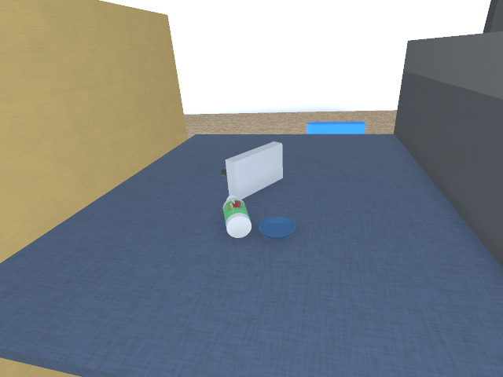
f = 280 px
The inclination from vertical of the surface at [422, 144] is 0°.
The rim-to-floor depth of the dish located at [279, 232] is 1.2 cm.
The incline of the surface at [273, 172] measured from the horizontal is 90°.
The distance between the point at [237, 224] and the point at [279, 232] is 9.7 cm.
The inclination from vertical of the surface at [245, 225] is 0°.
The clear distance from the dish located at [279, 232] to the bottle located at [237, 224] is 1.8 cm.
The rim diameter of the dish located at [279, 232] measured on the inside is 8.0 cm.
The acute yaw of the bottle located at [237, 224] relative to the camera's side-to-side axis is 80°.
